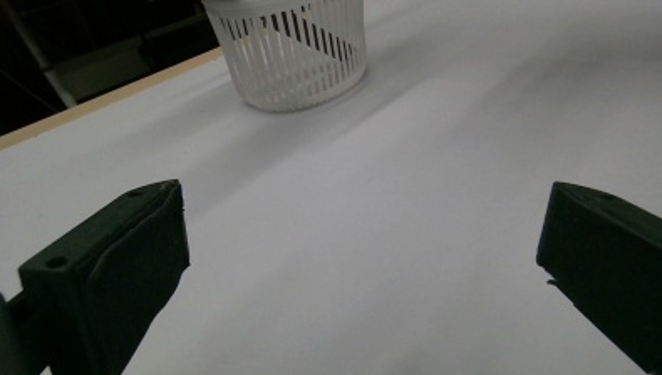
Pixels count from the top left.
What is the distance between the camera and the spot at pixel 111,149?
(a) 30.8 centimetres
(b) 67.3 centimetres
(a)
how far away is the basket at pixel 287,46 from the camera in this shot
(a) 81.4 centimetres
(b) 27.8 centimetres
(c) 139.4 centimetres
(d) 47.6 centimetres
(b)
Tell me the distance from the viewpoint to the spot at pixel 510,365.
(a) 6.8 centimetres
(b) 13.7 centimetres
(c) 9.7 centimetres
(b)
